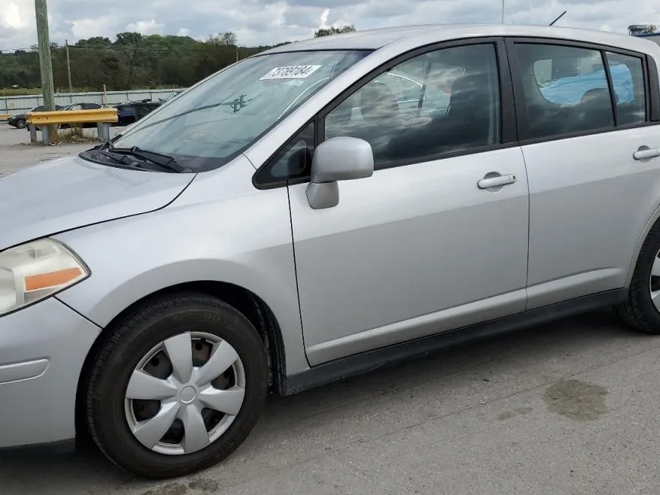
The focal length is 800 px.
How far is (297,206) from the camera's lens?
3.16 meters

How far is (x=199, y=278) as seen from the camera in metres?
2.90

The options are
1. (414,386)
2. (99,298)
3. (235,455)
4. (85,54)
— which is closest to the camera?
(99,298)

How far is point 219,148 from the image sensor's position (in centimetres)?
330

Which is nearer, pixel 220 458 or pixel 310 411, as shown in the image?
pixel 220 458

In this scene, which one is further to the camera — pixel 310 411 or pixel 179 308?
pixel 310 411

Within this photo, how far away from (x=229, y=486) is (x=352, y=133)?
1509 millimetres

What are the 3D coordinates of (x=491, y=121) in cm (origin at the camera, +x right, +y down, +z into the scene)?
(75, -59, 374)

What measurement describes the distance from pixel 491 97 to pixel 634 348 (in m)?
1.65

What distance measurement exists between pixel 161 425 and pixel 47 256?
2.42 feet

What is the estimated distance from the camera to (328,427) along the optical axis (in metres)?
3.48

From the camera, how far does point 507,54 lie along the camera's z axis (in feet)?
12.6

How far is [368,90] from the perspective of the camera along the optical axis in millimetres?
3431

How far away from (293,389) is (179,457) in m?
0.55

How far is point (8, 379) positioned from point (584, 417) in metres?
2.37

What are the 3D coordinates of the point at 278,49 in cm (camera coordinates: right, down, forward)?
(-28, -105, 426)

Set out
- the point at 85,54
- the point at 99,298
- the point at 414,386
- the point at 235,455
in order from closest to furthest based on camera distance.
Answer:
the point at 99,298
the point at 235,455
the point at 414,386
the point at 85,54

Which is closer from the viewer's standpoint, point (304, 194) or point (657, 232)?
point (304, 194)

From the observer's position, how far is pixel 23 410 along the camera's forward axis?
8.85ft

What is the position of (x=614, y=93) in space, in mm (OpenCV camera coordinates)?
(1476, -799, 4207)

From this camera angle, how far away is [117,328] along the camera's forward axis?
2798 millimetres

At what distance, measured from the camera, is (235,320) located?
3000 millimetres

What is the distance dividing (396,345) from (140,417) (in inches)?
46.5
